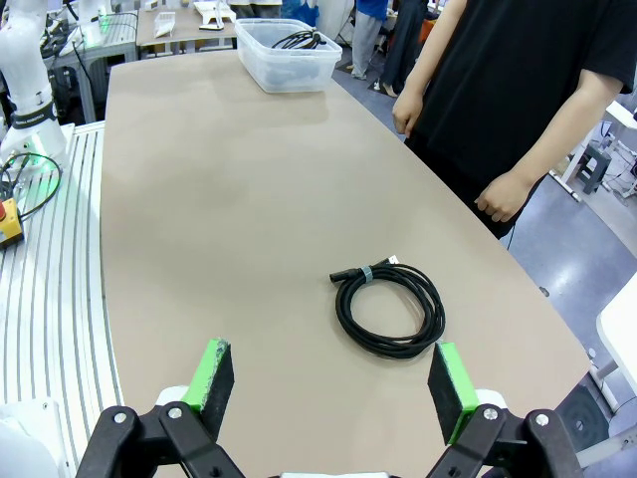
- Between point x=87, y=170 and the lone coil at x=390, y=308, which is further from where the shot was taken?
A. point x=87, y=170 B. the lone coil at x=390, y=308
- A.
- Give the depth of point x=390, y=454 relative to the camera.
A. 11.3 centimetres B. 31.9 centimetres C. 22.6 centimetres D. 16.0 centimetres
- B.
- If I drew a straight line from point x=169, y=82 to the lone coil at x=390, y=308, how long would it be?
A. 76.8 centimetres B. 48.3 centimetres C. 19.1 centimetres D. 30.4 centimetres
- A.
- Give me the depth of point x=459, y=353.
A. 156.0 centimetres B. 41.4 centimetres C. 302.6 centimetres D. 80.4 centimetres
- B.
- I need to know which of point x=20, y=284 and point x=353, y=333 is farther from the camera.
A. point x=353, y=333 B. point x=20, y=284
- B.
